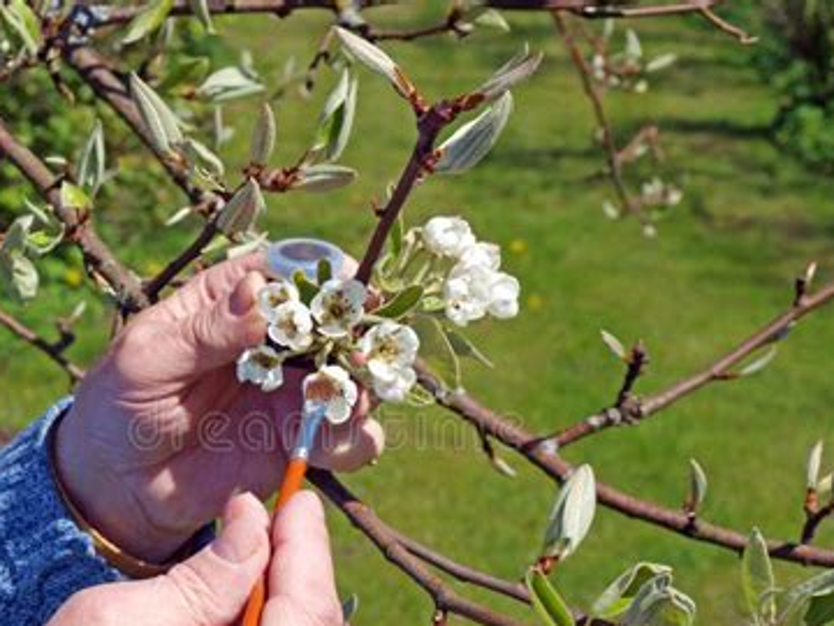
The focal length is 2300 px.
How much distance separates the camera from the flower cluster at (378,316)?
Approx. 89.1 cm.
Which of these two is further from the camera: the spot at pixel (800,606), the spot at pixel (154,397)?
The spot at pixel (154,397).
How far is the paintbrush from me, looking through this camera?
Approx. 92.6 cm.
What's the camera depth reading for the spot at pixel (56,532)?
Approx. 107.8 cm.
More than 53 cm between the camera and the spot at pixel (156,613)?
Yes.
Measure the paintbrush at (258,590) to the flower cluster at (378,316), straight line.
Approx. 12.4 cm.
Tell me the distance between the spot at pixel (154,397) and the spot at pixel (800,606).
Approx. 30.7 cm.
